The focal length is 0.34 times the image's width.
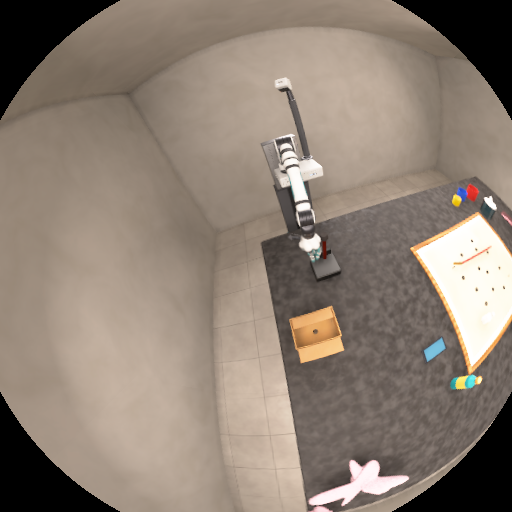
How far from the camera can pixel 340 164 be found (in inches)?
85.43

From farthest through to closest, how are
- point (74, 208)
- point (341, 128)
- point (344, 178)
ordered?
point (344, 178) → point (341, 128) → point (74, 208)

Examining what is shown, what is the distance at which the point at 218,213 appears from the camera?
8.641 ft

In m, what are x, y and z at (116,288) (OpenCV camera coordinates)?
(-0.873, 0.203, 0.835)

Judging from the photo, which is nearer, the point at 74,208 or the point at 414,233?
the point at 74,208

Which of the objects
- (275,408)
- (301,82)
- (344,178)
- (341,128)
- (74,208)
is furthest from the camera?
(344,178)

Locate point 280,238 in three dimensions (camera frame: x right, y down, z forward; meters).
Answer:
(0.185, -0.132, 1.304)

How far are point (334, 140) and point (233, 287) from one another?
2421mm

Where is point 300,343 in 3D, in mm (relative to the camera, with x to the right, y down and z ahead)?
(227, 447, 796)

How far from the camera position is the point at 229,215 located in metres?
2.690

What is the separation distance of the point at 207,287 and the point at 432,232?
7.637 feet

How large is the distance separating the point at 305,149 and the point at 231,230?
189.7 cm

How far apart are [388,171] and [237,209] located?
9.162ft

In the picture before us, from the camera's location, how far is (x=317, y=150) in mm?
2008

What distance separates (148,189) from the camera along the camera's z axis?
1.393 metres

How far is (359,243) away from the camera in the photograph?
40.46 inches

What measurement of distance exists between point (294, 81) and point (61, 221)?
252.6cm

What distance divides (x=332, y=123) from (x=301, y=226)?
2.106m

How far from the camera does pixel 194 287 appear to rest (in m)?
1.759

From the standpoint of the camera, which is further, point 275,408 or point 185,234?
point 185,234

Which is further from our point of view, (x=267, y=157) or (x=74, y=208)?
(x=267, y=157)

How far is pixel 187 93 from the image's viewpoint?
1.271 meters

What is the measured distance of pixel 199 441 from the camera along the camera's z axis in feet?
2.544
